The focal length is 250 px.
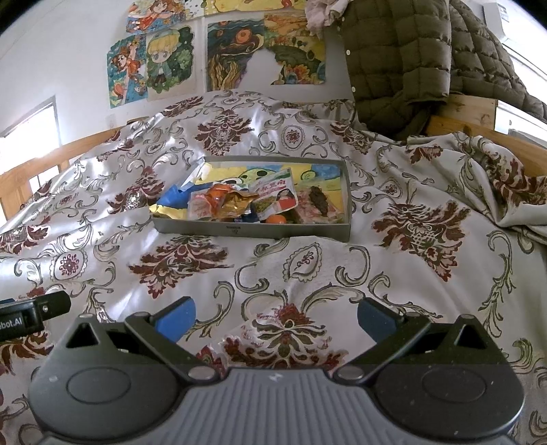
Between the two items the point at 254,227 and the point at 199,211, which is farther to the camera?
the point at 199,211

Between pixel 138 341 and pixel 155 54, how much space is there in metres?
1.320

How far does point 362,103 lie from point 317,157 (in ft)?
1.100

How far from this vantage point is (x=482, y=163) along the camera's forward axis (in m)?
0.301

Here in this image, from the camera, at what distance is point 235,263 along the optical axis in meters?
0.365

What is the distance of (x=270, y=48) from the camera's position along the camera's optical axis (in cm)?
87.8

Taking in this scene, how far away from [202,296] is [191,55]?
111.7 centimetres

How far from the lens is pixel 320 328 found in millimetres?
217

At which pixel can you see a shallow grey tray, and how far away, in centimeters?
[253,229], 39.8 centimeters

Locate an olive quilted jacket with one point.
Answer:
(393, 58)

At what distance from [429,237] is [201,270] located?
310 millimetres

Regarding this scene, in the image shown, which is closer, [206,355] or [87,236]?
[206,355]

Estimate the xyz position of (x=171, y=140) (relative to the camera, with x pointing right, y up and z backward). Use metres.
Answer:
(-0.295, 0.271, -0.631)

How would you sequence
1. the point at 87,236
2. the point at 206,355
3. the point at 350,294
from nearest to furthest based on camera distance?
the point at 206,355
the point at 350,294
the point at 87,236

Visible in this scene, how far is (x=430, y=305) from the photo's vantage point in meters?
0.231

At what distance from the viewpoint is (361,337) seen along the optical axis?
214mm

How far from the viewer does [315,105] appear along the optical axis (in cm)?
90.5

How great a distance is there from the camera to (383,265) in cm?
29.5

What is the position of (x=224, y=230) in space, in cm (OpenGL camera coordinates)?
(-8.6, 1.2, -41.2)
